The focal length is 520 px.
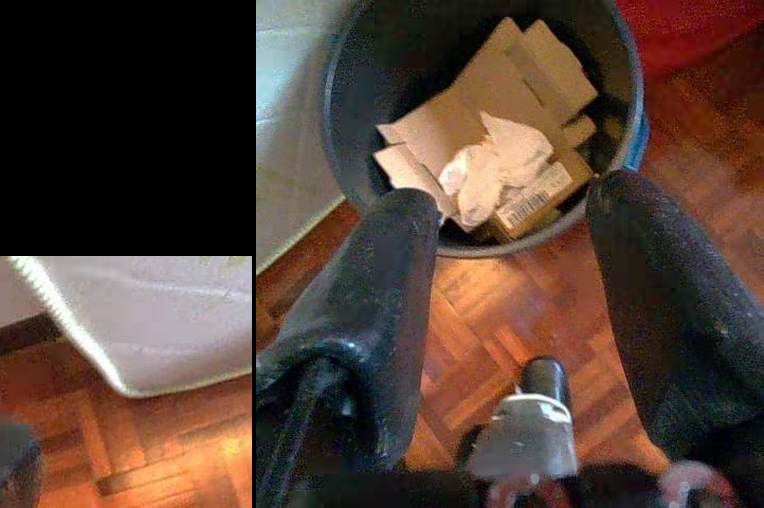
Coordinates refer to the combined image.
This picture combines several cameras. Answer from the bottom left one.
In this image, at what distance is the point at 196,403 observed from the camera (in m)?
0.68

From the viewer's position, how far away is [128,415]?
0.69 m

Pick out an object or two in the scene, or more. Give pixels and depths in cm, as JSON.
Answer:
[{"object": "parquet floor", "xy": [145, 503], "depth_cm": 66.6}]

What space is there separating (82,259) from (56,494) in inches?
18.29

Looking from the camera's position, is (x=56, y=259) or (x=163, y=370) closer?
(x=56, y=259)

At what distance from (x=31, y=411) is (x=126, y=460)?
0.15m

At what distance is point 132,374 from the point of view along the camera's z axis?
0.54 metres

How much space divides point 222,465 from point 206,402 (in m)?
0.08

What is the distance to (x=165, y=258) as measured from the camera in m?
0.31

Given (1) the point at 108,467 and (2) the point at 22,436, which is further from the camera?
(1) the point at 108,467

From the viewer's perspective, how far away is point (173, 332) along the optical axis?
0.45 m

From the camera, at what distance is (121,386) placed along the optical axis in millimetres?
581

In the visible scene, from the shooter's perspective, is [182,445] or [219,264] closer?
[219,264]

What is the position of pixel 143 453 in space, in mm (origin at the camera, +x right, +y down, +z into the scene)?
(24, 95, 680)

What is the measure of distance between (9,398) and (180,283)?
0.43 m

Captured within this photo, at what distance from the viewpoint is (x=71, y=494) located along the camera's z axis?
0.69 metres

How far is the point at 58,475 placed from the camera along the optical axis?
694 millimetres

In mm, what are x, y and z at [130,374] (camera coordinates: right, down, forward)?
(4, -7, 541)
